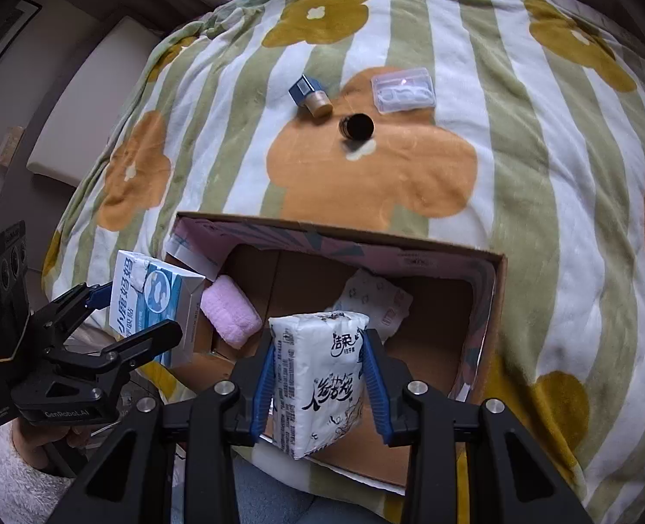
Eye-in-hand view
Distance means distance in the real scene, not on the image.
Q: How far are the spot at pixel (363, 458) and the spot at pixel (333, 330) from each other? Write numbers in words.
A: Thirteen centimetres.
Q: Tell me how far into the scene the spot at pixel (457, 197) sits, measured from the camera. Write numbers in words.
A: Twenty-three centimetres.
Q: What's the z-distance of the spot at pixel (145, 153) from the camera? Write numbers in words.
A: Forty-five centimetres.
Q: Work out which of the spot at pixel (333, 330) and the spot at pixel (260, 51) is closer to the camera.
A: The spot at pixel (333, 330).
